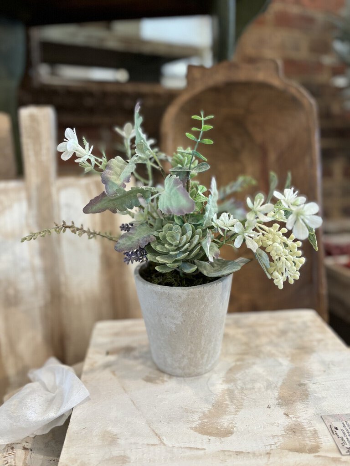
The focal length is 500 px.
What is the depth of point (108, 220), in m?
0.87
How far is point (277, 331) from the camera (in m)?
0.72
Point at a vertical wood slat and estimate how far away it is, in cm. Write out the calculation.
Pixel: (43, 206)
Edges: (34, 105), (58, 357)
Size in pixels = sqrt((58 - 34)**2 + (357 - 105)**2) = 253 px
Actual size ~ 42.8 cm
Depth = focal length * actual size / size in pixels = 500 * 42.8 / 253 = 84.6 cm
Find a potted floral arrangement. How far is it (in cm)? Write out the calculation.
Pixel: (190, 237)
Edges: (117, 130), (220, 346)
Size in pixels = sqrt((220 - 117)**2 + (346 - 130)**2) = 239 px
Actual size ~ 27.7 cm
Depth = focal length * actual size / size in pixels = 500 * 27.7 / 239 = 57.9 cm
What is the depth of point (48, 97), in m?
1.16
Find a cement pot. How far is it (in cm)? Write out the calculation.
Pixel: (185, 323)
Edges: (177, 287), (194, 374)
Size in pixels = sqrt((194 - 177)**2 + (374 - 287)**2) = 89 px
Actual size ~ 10.7 cm
Depth = focal length * actual size / size in pixels = 500 * 10.7 / 89 = 60.1 cm
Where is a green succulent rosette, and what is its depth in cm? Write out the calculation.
Pixel: (176, 248)
Edges: (148, 259), (202, 235)
Size in pixels = sqrt((202 - 148)**2 + (259 - 235)**2) = 59 px
Actual size ~ 6.7 cm
Depth = focal length * actual size / size in pixels = 500 * 6.7 / 59 = 56.8 cm
